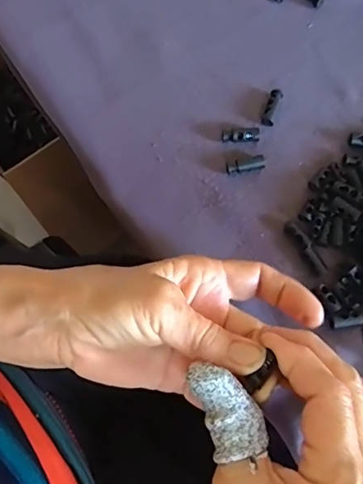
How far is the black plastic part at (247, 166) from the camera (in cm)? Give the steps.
Endpoints: (225, 169), (265, 161)
Real size ≈ 2.6 cm
Size in the image = √((265 − 225)² + (169 − 161)²) = 41 px
Focal length ≈ 480 px
Distance from the camera = focal length × real size / size in the image = 480 × 2.6 / 41 = 30.4 cm
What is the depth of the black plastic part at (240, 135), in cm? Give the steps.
Endpoints: (220, 135), (259, 134)
Real size ≈ 2.6 cm
Size in the image = √((259 − 220)² + (135 − 134)²) = 39 px
Distance from the camera = focal length × real size / size in the image = 480 × 2.6 / 39 = 32.0 cm
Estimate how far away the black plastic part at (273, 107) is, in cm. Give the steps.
Endpoints: (278, 88), (265, 126)
Real size ≈ 2.6 cm
Size in the image = √((278 − 265)² + (126 − 88)²) = 40 px
Distance from the camera = focal length × real size / size in the image = 480 × 2.6 / 40 = 31.2 cm
